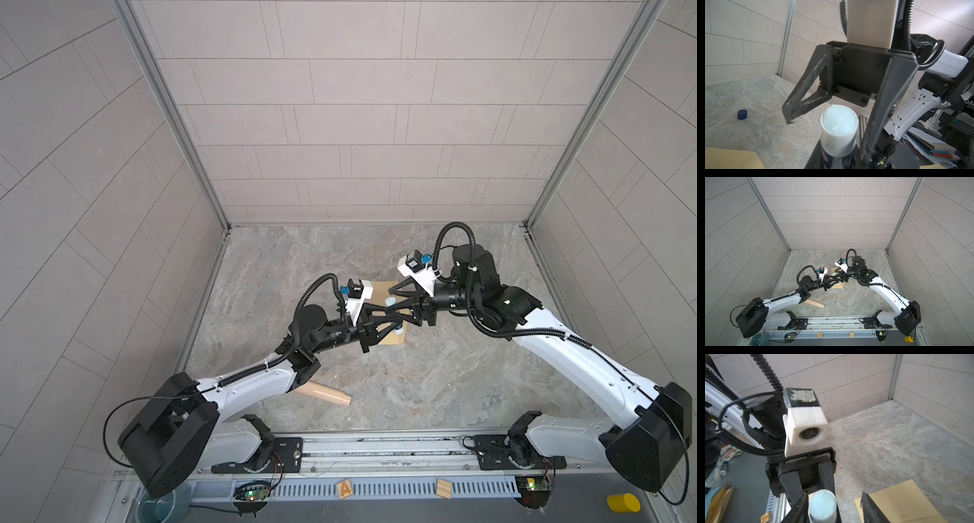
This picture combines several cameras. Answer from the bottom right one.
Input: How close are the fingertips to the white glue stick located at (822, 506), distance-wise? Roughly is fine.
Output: Around 2 cm
